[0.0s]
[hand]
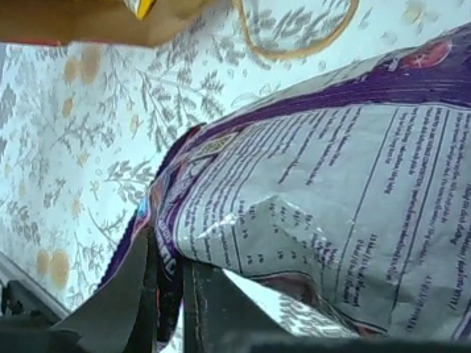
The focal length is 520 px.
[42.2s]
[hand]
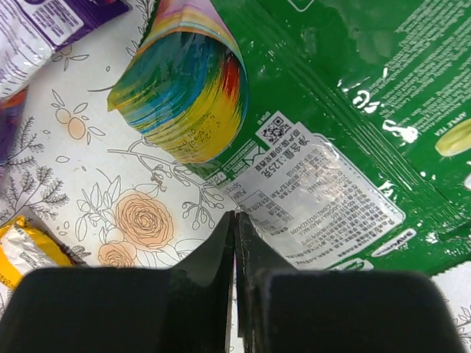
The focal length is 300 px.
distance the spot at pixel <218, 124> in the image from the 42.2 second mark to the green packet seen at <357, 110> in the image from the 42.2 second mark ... 1.9 inches.
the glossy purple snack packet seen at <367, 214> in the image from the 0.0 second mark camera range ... 3.9 inches.
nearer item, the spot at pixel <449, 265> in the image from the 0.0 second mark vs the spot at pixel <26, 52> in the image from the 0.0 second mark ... The spot at pixel <449, 265> in the image from the 0.0 second mark.
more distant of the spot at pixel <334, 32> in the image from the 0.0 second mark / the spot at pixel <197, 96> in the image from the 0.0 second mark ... The spot at pixel <197, 96> in the image from the 0.0 second mark.
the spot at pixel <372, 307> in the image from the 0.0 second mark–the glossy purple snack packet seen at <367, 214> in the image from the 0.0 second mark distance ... 0.7 inches.
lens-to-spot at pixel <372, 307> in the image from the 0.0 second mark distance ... 4.0 inches.
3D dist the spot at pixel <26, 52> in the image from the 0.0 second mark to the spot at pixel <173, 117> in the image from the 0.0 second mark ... 12.5 inches.
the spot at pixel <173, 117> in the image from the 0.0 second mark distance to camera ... 14.9 inches.
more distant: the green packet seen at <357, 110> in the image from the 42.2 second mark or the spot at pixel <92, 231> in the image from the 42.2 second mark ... The spot at pixel <92, 231> in the image from the 42.2 second mark.
